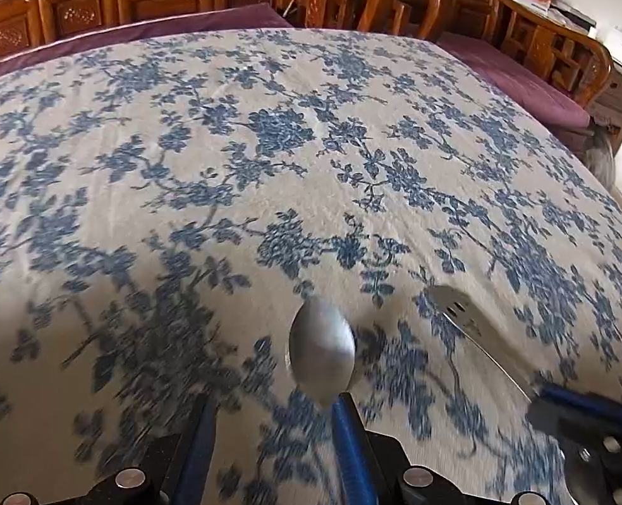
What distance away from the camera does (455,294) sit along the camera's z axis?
0.203 meters

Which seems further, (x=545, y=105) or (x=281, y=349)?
(x=545, y=105)

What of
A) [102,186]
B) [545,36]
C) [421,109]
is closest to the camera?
[102,186]

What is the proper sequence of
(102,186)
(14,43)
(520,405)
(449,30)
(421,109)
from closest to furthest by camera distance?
1. (520,405)
2. (102,186)
3. (421,109)
4. (14,43)
5. (449,30)

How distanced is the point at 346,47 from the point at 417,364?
43.7 centimetres

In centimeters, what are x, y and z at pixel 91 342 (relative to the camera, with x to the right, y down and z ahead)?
(-9.9, 3.8, 15.2)

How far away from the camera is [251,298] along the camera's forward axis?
0.182 metres

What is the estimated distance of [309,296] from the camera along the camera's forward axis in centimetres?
18.7

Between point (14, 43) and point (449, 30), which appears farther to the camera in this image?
point (449, 30)

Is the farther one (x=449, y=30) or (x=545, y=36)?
(x=449, y=30)

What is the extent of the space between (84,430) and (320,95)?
320 mm

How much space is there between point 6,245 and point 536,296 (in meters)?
0.325

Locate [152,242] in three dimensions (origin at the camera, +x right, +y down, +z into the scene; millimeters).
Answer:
(-84, -7, 196)

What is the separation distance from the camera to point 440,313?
0.193 m

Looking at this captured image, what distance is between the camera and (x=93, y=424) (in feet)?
0.419

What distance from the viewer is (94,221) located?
0.201 m

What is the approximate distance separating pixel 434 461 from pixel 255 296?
111 millimetres

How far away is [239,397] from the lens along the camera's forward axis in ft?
0.485

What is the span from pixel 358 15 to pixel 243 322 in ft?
2.376

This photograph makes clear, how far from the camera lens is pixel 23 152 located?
9.60 inches

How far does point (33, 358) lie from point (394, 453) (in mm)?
159

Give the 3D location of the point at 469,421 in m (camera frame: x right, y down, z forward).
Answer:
(0.074, 0.074, 0.155)

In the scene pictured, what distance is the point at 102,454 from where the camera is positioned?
12.1 cm
